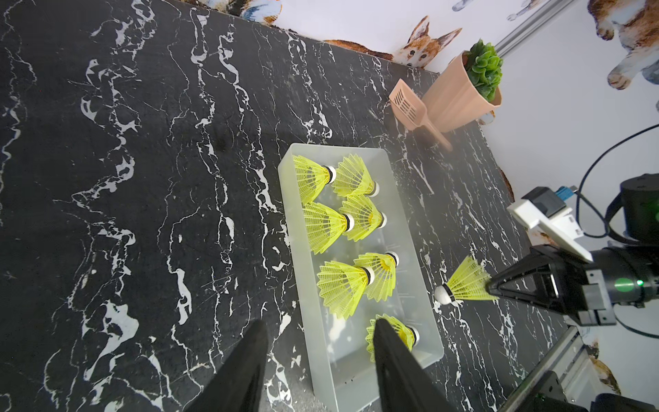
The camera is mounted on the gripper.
how far forward must the claw go to be level with the frosted storage box located at x=302, y=256
A rough figure will do.
=> 16 cm more.
pointing line of jaws within 5 cm of the frosted storage box located at x=302, y=256
=> No.
